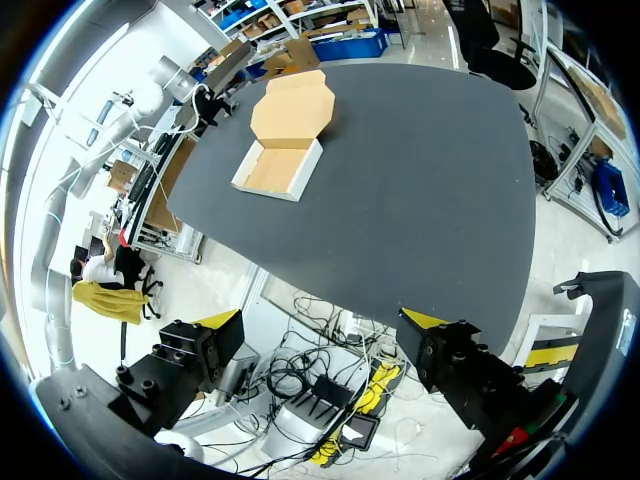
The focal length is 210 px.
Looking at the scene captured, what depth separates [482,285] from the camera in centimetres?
25.2

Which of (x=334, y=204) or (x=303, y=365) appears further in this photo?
(x=303, y=365)

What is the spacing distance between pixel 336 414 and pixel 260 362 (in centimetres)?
51.8

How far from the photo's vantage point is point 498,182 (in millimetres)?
275

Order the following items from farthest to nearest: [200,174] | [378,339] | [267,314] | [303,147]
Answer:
[267,314] → [378,339] → [200,174] → [303,147]

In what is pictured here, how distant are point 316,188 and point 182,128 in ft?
4.76

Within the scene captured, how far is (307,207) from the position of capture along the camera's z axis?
41.7 cm

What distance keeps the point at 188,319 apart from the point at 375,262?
1.94 meters

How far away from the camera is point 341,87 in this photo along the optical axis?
50.3cm

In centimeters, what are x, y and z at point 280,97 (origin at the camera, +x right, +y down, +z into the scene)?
(-10.7, -36.6, 44.4)

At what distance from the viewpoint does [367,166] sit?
15.39 inches

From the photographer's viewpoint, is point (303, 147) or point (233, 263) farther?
point (233, 263)

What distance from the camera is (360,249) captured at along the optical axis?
350mm

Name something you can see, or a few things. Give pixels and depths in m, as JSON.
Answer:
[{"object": "box", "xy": [275, 170], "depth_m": 0.489}]

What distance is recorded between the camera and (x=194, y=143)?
138.4 cm

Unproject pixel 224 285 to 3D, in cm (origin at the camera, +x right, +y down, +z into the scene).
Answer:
(-74.4, 34.4, 146.3)

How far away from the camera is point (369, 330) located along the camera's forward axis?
0.97 metres

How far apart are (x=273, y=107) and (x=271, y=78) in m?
0.46
